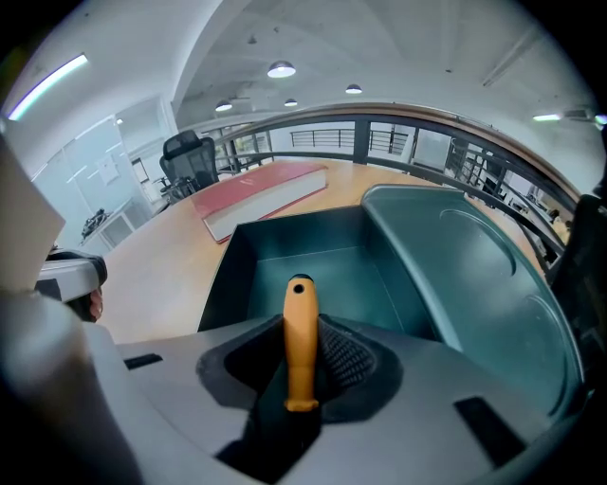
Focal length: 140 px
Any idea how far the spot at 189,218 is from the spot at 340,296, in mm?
Approx. 378 mm
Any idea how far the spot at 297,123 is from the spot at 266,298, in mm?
Approx. 851 mm
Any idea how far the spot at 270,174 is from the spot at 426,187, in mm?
Approx. 270 mm
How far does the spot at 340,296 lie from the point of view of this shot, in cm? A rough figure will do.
Approx. 13 cm
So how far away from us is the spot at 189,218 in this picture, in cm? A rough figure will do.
Approx. 30 cm
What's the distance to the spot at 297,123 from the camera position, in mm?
Approx. 622 mm
